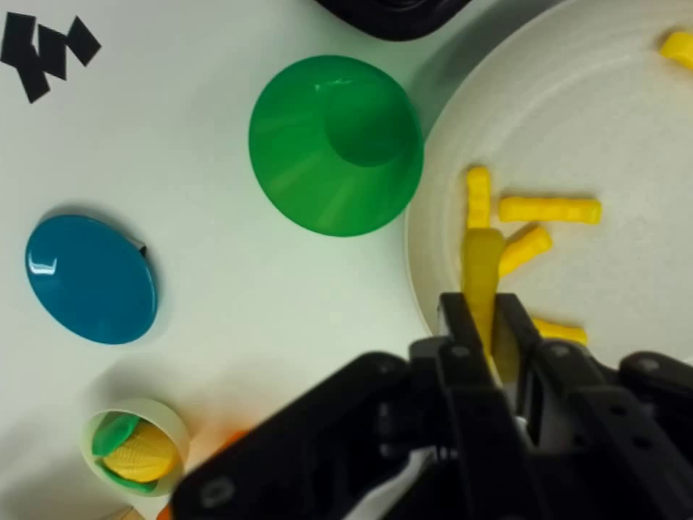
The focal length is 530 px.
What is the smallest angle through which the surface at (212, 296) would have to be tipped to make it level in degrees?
0

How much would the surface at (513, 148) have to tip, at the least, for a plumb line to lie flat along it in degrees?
85

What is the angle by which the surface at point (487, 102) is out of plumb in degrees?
43

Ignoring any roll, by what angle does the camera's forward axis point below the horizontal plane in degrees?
64

